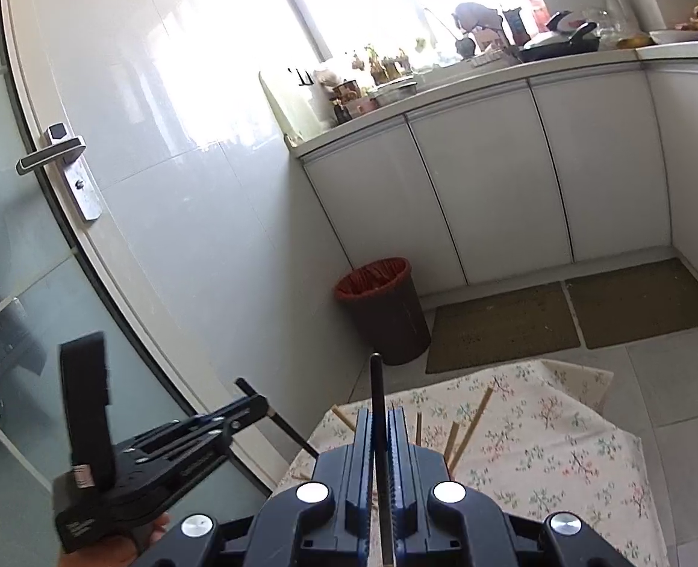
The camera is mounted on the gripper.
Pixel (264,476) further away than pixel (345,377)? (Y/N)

N.

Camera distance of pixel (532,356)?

Approximately 97.8 centimeters.

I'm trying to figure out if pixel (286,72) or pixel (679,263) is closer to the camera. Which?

Pixel (679,263).

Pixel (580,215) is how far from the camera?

Approximately 104.8 centimeters.

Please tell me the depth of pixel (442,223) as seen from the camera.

Approximately 123.1 centimeters.

